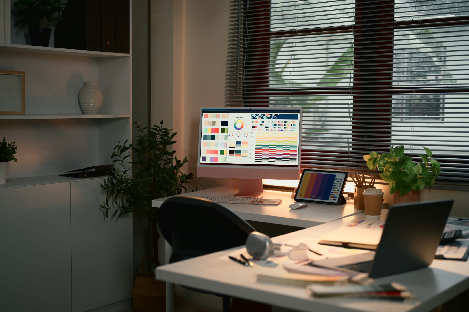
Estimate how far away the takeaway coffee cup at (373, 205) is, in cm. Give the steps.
Opposite edges: (372, 188), (372, 217)
Physical size ≈ 12.5 cm
Size in the image = 217 - 188 = 29 px
Focal length ≈ 650 px
Depth = focal length · physical size / size in the image = 650 · 12.5 / 29 = 280.2 cm
